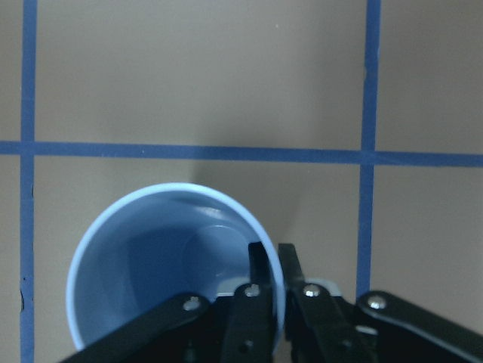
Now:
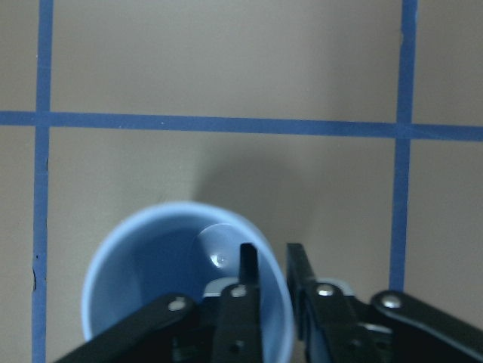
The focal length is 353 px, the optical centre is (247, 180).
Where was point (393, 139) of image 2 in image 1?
[358, 165]
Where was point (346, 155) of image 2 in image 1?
[316, 180]
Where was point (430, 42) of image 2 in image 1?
[391, 76]
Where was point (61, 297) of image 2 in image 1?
[49, 317]
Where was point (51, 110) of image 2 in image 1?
[35, 140]
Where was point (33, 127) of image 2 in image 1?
[18, 156]
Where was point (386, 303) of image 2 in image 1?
on the gripper
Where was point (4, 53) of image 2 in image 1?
out of view
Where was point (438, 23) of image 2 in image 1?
[398, 59]
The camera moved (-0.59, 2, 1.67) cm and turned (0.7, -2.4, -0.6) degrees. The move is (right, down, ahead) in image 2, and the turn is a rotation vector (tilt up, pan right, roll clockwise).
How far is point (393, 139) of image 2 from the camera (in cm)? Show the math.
Match in image 1: (358, 165)
Lens distortion: small
With the camera's turn undone = (358, 165) rotated by (-0.7, 2.4, 0.6) degrees = (375, 170)
Disparity in y = 170 − 139 = 31 px
Pixels from centre = 170 − 180 = -10 px
Depth = (focal length × move down − pixels from centre × move ahead) ÷ disparity = (353 × 2 − (-10) × 1.67) ÷ 31 = (706 − (-16.7)) ÷ 31 = 722.7 ÷ 31 = 23.3 cm
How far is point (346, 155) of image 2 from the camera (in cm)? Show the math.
Match in image 1: (316, 180)
Lens distortion: small
With the camera's turn undone = (316, 180) rotated by (-0.7, 2.4, 0.6) degrees = (331, 185)
Disparity in y = 185 − 155 = 30 px
Pixels from centre = 185 − 180 = 5 px
Depth = (focal length × move down − pixels from centre × move ahead) ÷ disparity = (353 × 2 − 5 × 1.67) ÷ 30 = (706 − 8.35) ÷ 30 = 697.65 ÷ 30 = 23.3 cm
